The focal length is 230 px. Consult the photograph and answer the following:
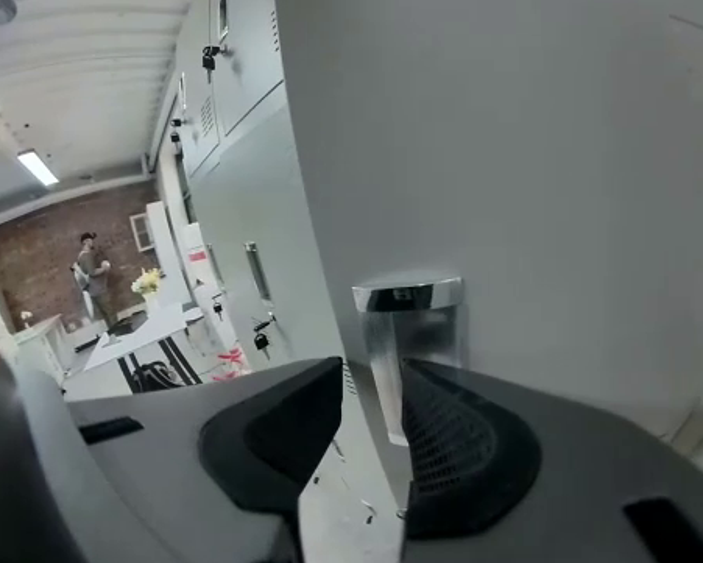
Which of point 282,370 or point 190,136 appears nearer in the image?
point 282,370

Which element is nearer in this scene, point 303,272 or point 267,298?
point 303,272

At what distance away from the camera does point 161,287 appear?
337.6 centimetres

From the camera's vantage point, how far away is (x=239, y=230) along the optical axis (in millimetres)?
384

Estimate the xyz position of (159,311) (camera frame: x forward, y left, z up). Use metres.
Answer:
(1.581, 1.473, -0.268)

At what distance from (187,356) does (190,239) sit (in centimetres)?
173.6

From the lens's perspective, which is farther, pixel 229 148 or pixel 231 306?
pixel 231 306

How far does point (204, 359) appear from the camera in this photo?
2486 mm

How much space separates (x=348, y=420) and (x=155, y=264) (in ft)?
14.88

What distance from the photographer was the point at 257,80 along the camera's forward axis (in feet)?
0.73

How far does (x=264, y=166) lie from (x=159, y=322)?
72.40 inches

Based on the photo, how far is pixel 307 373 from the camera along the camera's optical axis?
91 millimetres

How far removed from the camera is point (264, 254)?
34.4 cm

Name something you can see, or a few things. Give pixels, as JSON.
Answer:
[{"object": "chrome handle", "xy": [407, 315]}, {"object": "door", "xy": [541, 159]}, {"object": "person", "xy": [89, 269]}]

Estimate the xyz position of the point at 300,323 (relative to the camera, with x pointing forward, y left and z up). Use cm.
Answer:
(34.7, 7.6, -6.2)

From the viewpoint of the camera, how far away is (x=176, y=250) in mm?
3510

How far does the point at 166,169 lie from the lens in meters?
3.06

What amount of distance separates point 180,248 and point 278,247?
4233mm
